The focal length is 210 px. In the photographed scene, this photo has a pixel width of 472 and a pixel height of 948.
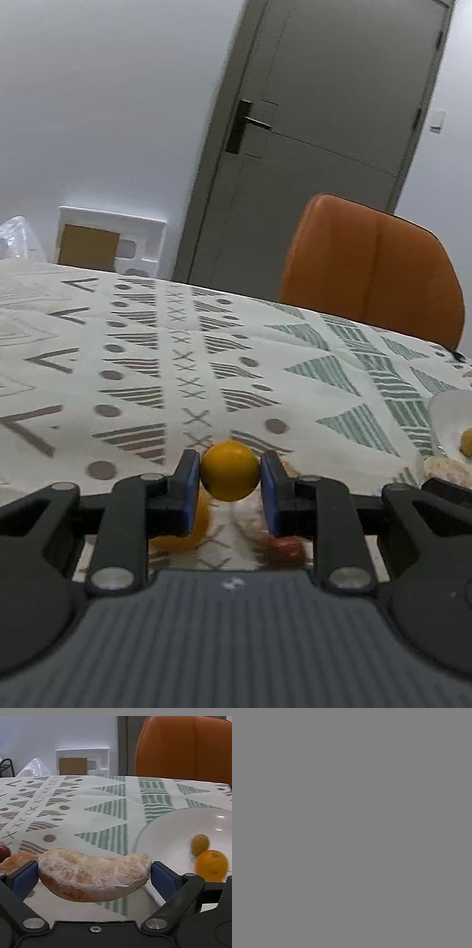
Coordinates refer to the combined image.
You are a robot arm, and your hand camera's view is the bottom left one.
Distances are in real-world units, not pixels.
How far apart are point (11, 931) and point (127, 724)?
1674 mm

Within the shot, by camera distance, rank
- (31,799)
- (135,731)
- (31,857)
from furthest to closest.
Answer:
(135,731)
(31,799)
(31,857)

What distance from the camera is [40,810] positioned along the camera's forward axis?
35.7 cm

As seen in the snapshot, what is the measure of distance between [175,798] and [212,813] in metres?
0.118

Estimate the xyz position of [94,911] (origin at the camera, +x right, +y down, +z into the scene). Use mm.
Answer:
(-19, 79, 194)

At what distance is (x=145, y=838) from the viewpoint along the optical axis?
0.237 metres

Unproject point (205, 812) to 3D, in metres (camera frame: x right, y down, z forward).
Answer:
(0.130, -0.025, 0.280)

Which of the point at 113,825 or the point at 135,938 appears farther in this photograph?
the point at 113,825

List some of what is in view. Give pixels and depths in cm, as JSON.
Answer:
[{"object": "peeled pomelo segment", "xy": [93, 877], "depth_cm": 11.8}, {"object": "orange chair", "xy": [195, 751], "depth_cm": 69.2}, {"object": "dark red fruit", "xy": [2, 852], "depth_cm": 24.0}]

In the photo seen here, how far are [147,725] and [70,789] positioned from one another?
39.3 centimetres

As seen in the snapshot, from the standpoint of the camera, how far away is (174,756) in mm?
671

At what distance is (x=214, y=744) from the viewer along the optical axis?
0.663 metres

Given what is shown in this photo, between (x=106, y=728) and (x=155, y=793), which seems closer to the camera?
(x=155, y=793)

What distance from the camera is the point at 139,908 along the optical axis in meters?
0.197

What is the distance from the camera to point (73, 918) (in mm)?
186

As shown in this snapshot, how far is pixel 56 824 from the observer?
30.8 cm

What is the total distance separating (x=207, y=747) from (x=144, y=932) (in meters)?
0.778

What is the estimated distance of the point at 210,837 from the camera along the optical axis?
270mm
